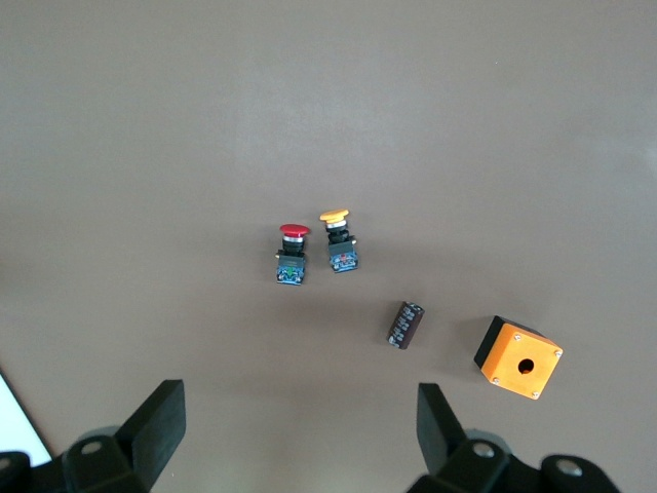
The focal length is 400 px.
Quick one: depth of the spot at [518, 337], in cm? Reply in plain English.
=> The spot at [518, 337] appears at a camera distance of 50.8 cm.
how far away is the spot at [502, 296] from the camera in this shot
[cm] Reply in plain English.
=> The range from the camera to the spot at [502, 296] is 56.3 cm.
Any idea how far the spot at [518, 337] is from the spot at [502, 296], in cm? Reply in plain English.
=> The straight-line distance between the spot at [518, 337] and the spot at [502, 296] is 7.2 cm.
